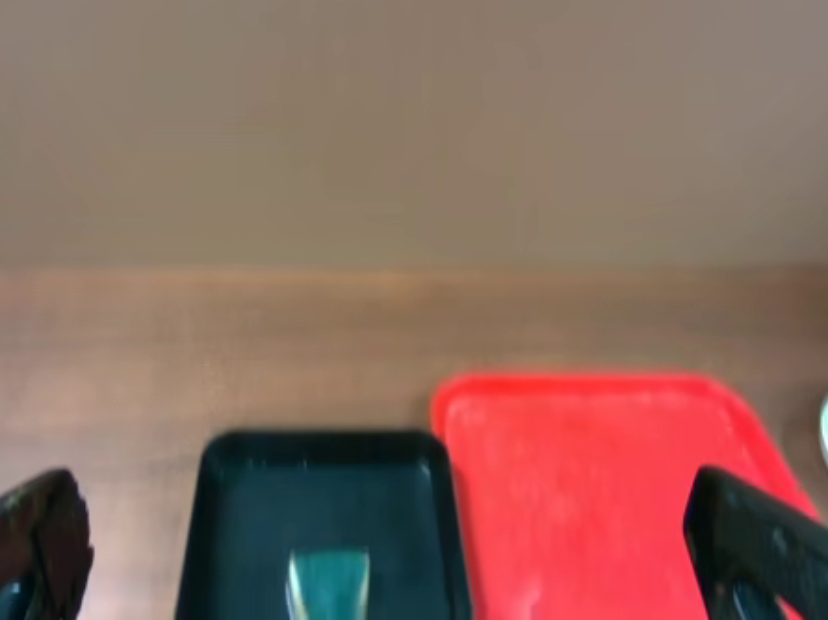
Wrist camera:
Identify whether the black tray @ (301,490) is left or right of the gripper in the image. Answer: left
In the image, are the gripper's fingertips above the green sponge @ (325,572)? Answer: yep
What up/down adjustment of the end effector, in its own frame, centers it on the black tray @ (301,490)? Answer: down by 27.5cm
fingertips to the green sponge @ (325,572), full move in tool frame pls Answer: left by 4.0cm, down by 27.1cm, forward by 20.1cm
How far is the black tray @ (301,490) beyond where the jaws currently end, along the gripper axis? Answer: 27.8cm
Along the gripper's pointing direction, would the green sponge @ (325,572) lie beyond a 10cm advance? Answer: yep
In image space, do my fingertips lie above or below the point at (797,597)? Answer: above
